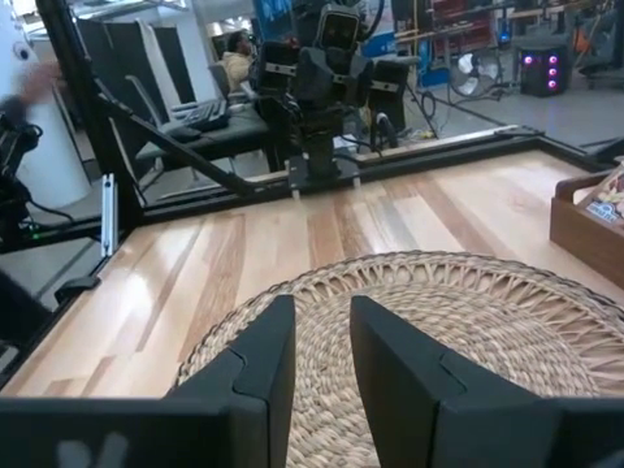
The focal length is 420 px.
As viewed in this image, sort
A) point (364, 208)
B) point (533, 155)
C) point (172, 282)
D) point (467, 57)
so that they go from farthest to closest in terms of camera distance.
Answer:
point (467, 57) > point (533, 155) > point (364, 208) > point (172, 282)

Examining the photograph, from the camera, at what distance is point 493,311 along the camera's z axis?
37.4 centimetres

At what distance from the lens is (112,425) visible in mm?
35

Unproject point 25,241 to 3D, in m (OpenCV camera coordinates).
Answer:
(-0.544, 0.013, 0.758)

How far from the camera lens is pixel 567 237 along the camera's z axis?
44.7cm

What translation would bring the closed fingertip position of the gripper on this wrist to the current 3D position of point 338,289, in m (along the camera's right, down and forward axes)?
(0.025, 0.039, 0.341)

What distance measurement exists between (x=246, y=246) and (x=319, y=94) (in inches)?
9.06

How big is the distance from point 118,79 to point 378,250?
3.442 metres

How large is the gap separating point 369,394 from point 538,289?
0.356 meters

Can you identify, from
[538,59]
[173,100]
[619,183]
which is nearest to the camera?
[619,183]

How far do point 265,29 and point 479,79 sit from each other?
13.850 feet

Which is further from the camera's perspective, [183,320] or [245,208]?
[245,208]

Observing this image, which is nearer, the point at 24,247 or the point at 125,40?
the point at 24,247

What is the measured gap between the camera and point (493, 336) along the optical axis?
346 mm

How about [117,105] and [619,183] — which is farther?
[117,105]

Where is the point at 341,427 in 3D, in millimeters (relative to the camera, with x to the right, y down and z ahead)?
(19, 132, 288)

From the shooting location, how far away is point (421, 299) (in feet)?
1.337

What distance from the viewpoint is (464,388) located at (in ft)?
0.206

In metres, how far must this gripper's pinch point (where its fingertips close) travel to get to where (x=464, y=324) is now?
0.289

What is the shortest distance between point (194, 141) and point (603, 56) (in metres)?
4.604

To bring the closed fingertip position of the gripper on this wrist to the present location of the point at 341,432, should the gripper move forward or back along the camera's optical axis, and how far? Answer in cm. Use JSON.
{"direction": "forward", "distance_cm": 17.4}

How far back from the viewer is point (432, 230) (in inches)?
21.26

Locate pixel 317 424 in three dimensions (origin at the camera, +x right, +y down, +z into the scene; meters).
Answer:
(0.004, 0.132, 0.293)

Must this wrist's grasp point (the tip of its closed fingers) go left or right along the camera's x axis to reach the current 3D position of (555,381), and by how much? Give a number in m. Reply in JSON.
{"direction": "right", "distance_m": 0.162}

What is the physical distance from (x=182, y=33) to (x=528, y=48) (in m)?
3.417

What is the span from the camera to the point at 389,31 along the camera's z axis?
1.089m

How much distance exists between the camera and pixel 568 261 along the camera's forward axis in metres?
0.431
